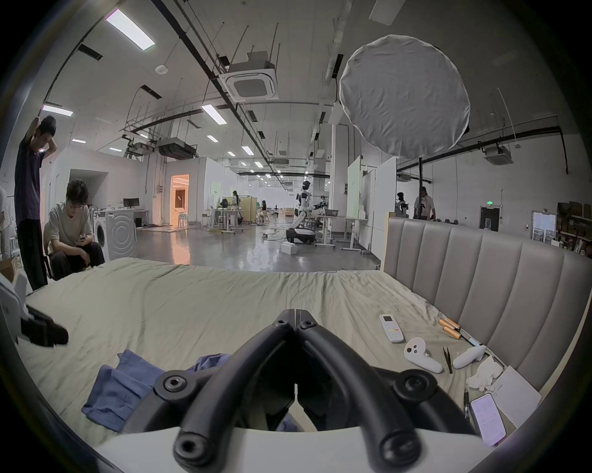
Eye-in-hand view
1. If I'm looking through this camera, how far away is the spot at pixel [413, 280] in metres? Round it. Use a full sentence.
Seen from the camera, the spot at pixel [413, 280] lies at a depth of 0.7 m.
2. I'm trying to figure out if the spot at pixel [379, 192] or the spot at pixel [314, 183] is closer to the camera. Which? Use a full sentence.
For the spot at pixel [379, 192] versus the spot at pixel [314, 183], closer to the camera is the spot at pixel [379, 192].
3. I need to know which of the spot at pixel [299, 85] and the spot at pixel [233, 251] is farther from the camera. Use a full sentence.
Comparing how far the spot at pixel [299, 85] and the spot at pixel [233, 251] are from the camera, the farther is the spot at pixel [299, 85].
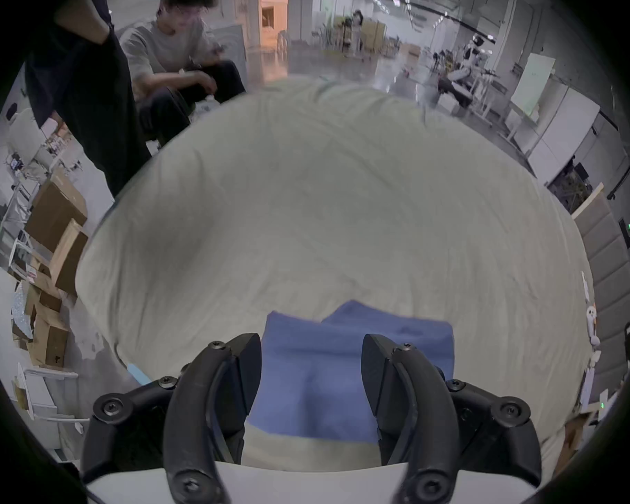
4. If I'm looking through this camera, how far away is the spot at pixel [386, 136] in metres? Round it. Use a full sentence.
Seen from the camera, the spot at pixel [386, 136] lies at a depth of 0.4 m.
5. I'm trying to figure out if the spot at pixel [282, 179] or the spot at pixel [337, 90] is closer to the camera. Which? Use a full sentence.
For the spot at pixel [282, 179] versus the spot at pixel [337, 90], closer to the camera is the spot at pixel [282, 179].
6. I need to know which of the spot at pixel [249, 164] and the spot at pixel [201, 302] is farther from the camera. Use a full sentence.
Comparing how far the spot at pixel [249, 164] and the spot at pixel [201, 302] are from the camera, the farther is the spot at pixel [249, 164].
